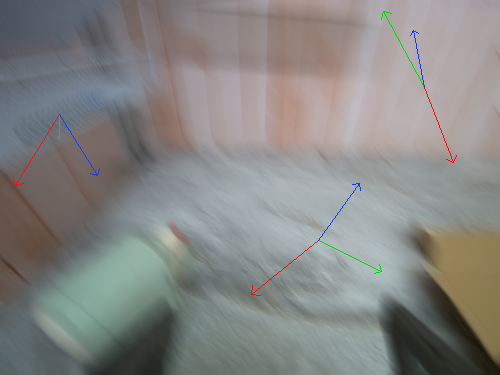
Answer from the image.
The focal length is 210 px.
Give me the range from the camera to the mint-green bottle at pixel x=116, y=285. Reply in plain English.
About 132 millimeters.
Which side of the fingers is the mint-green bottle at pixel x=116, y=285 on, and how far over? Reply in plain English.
Should be 101 millimeters left.
